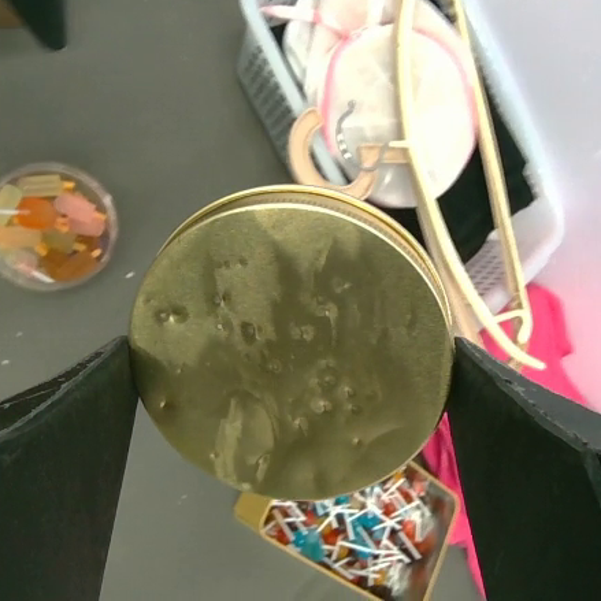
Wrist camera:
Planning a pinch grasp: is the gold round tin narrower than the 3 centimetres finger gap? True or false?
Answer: false
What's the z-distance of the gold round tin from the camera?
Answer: 12.7 centimetres
